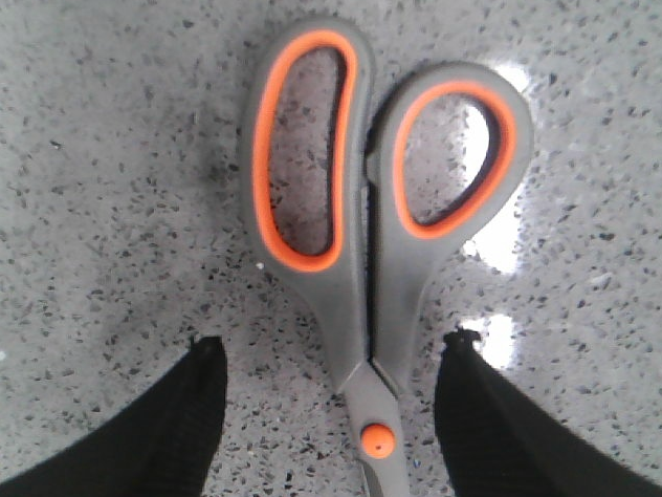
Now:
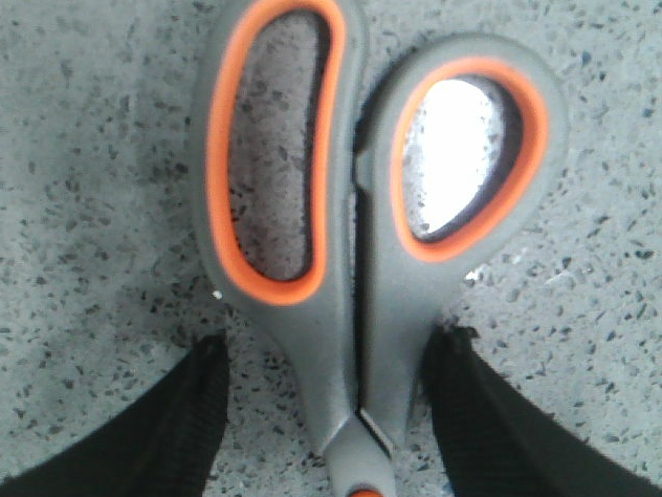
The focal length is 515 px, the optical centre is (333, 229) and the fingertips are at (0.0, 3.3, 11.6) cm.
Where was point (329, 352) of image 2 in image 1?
[346, 310]
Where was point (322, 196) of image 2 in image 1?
[339, 188]
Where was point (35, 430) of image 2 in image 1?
[118, 371]
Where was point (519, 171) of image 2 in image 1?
[496, 168]
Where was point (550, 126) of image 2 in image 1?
[518, 132]
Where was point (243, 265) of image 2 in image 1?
[280, 243]
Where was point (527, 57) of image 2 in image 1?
[498, 80]
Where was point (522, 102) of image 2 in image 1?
[496, 114]
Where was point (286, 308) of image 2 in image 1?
[313, 276]
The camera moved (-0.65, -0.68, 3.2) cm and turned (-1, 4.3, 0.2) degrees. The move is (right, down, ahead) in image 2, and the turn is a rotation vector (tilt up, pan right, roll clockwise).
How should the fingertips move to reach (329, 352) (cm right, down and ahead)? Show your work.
Same point in image 1: (346, 310)
Lens distortion: small
Corrected for the turn = (346, 310) rotated by (1, -4.3, -0.2) degrees = (308, 301)
Parallax in y = 301 − 352 = -51 px
Pixels from centre = 301 − 229 = 72 px
Depth = (focal length × move down − pixels from centre × move ahead) ÷ parallax = (515 × (-0.68) − 72 × 3.2) ÷ (-51) = (-350.2 − 230.4) ÷ (-51) = -580.6 ÷ (-51) = 11.4 cm
Right of the camera = (x − centre x) × depth ÷ focal length = (329 − 333) × 11.4 ÷ 515 = -0.1 cm
Down from the camera = (y − centre y) × depth ÷ focal length = (352 − 229) × 11.4 ÷ 515 = 2.7 cm
From the fingertips = (right, down, depth) − fingertips = (-0.1, 2.7, 11.4) − (0.0, 3.3, 11.6) = (-0.1, -0.6, -0.2) cm
Is that point where the fingertips would close? yes
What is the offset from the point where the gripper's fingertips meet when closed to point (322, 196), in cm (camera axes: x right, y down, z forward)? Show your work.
Same point in image 1: (339, 188)
Lens distortion: small
Corrected for the turn = (339, 188) rotated by (1, -4.3, -0.2) degrees = (300, 179)
Parallax in x = 300 − 322 = -22 px
Pixels from centre = 300 − 333 = -33 px
Depth = (focal length × move right − pixels from centre × move ahead) ÷ parallax = (515 × (-0.65) − (-33) × 3.2) ÷ (-22) = (-334.75 − (-105.6)) ÷ (-22) = -229.15 ÷ (-22) = 10.4 cm
Right of the camera = (x − centre x) × depth ÷ focal length = (322 − 333) × 10.4 ÷ 515 = -0.2 cm
Down from the camera = (y − centre y) × depth ÷ focal length = (196 − 229) × 10.4 ÷ 515 = -0.7 cm
From the fingertips = (right, down, depth) − fingertips = (-0.2, -0.7, 10.4) − (0.0, 3.3, 11.6) = (-0.2, -4.0, -1.2) cm
Is that point where the fingertips would close? no
